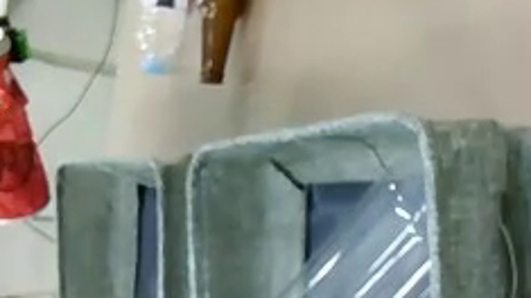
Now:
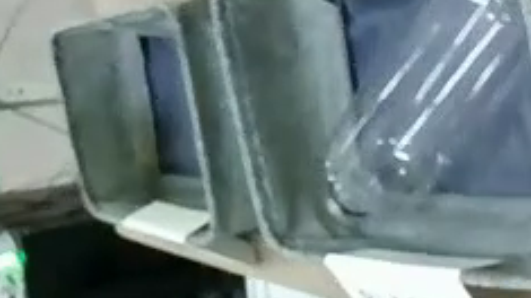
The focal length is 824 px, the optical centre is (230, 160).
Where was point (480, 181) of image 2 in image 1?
out of view
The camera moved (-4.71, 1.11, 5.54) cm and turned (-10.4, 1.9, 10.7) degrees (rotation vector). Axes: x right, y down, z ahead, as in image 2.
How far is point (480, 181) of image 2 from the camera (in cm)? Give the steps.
In image 1: out of view, so can't triangulate
Depth ≈ 50.3 cm
